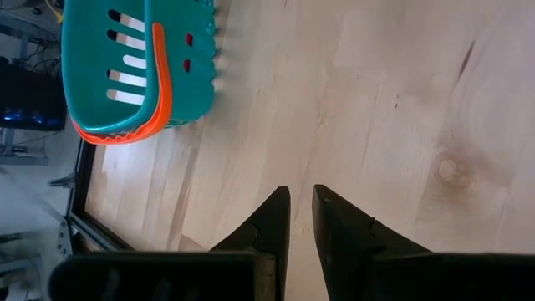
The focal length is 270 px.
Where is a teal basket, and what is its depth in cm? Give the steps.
Pixel: (97, 55)
Edge pixels: (62, 67), (214, 67)
Size in pixels = 214 − 62 = 152 px
Actual size ≈ 17.0 cm
Depth = focal length × actual size ÷ size in pixels = 270 × 17.0 ÷ 152 = 30.2 cm
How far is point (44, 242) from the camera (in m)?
2.560
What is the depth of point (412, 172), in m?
0.204
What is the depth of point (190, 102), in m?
0.274
